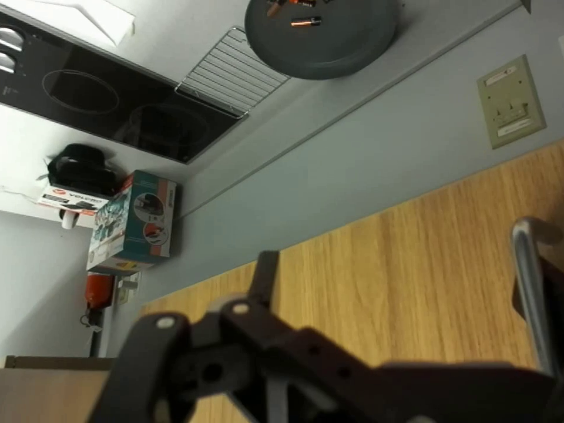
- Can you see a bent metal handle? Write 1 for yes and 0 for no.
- 1
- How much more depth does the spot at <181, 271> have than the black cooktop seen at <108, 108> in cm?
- 22.8 cm
